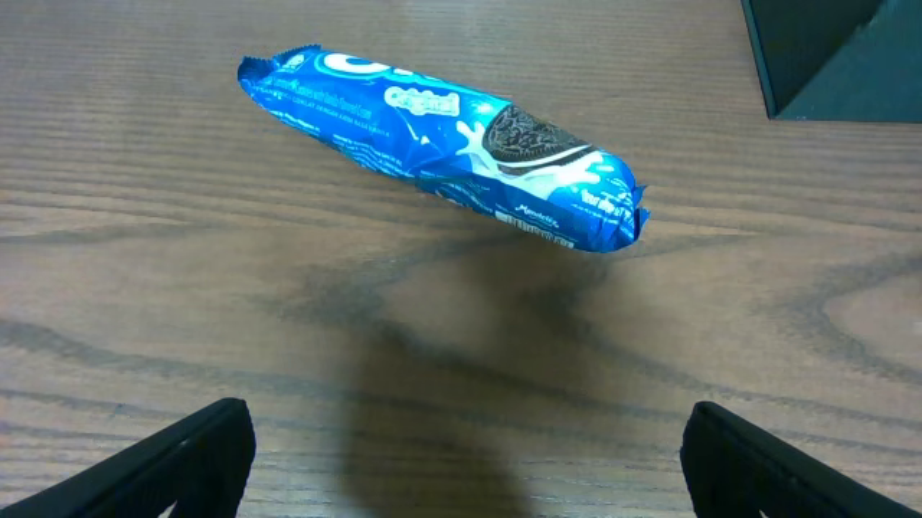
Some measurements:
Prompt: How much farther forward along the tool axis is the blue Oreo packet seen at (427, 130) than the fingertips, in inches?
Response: 5.0 inches.

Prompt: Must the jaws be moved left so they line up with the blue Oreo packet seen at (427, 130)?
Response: Yep.

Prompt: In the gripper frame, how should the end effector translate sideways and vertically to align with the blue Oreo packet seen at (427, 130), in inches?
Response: 0.6 inches left / 1.4 inches up.

